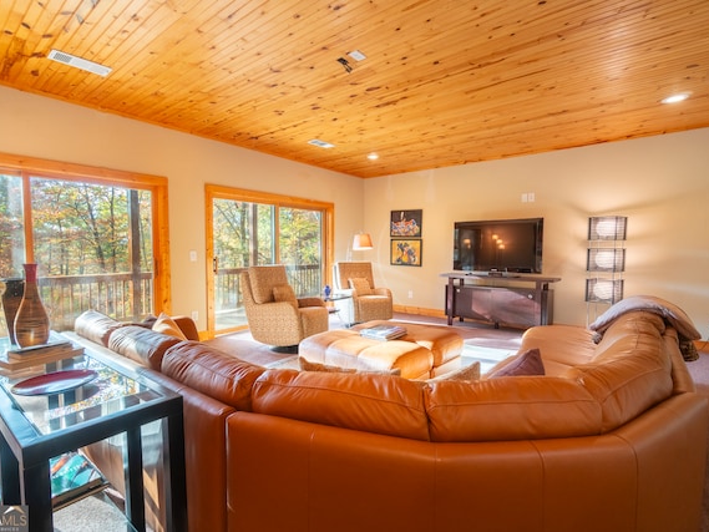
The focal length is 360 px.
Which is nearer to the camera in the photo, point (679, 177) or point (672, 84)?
point (672, 84)

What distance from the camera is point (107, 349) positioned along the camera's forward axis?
176cm

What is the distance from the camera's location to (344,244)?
6.86 meters

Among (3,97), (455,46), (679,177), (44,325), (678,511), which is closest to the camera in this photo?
(678,511)

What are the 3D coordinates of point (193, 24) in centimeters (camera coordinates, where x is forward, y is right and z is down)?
(228, -102, -153)

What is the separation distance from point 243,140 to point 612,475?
195 inches

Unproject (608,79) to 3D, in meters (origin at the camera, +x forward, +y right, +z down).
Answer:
(3.04, 2.11, -1.55)

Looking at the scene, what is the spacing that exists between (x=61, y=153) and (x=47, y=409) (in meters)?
3.34

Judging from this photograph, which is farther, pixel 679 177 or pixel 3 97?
pixel 679 177

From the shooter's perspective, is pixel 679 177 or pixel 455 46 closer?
pixel 455 46

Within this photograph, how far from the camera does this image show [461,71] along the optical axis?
2.90 m

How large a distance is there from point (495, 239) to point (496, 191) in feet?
2.72

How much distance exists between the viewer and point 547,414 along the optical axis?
3.14ft

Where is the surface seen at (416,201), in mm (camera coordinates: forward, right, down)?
(6598, 1127, -1175)

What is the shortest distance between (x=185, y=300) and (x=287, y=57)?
3158mm

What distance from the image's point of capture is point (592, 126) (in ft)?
14.0

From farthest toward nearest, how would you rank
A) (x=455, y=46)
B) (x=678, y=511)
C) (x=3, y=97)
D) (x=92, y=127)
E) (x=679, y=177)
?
(x=679, y=177), (x=92, y=127), (x=3, y=97), (x=455, y=46), (x=678, y=511)

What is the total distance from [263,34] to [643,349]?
8.94 ft

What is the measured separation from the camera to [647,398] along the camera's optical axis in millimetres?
1138

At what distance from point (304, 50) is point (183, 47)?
33.7 inches

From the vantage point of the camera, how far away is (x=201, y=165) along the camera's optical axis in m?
4.60

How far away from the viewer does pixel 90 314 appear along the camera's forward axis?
6.95ft

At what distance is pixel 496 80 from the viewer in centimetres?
306
